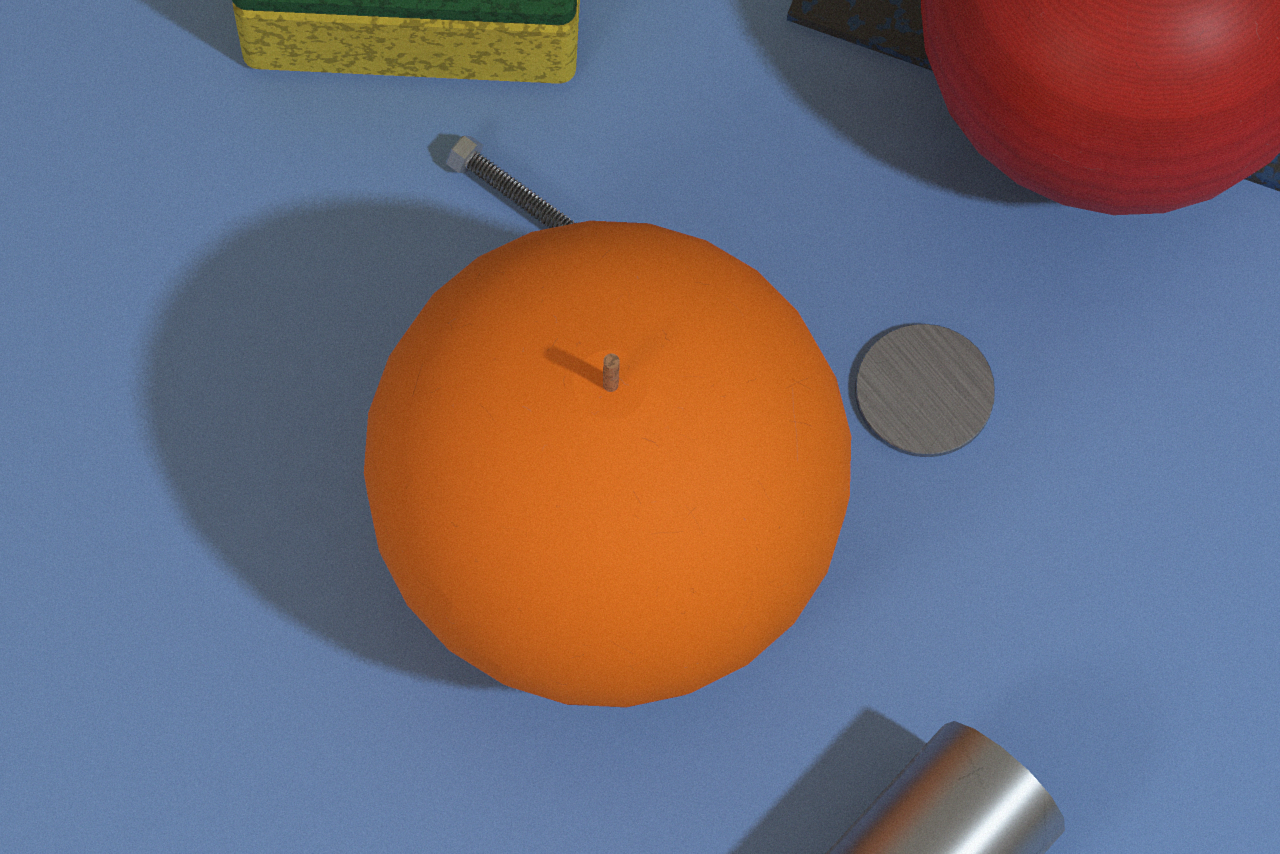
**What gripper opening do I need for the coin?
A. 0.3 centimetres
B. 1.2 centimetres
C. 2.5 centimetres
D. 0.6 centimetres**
C

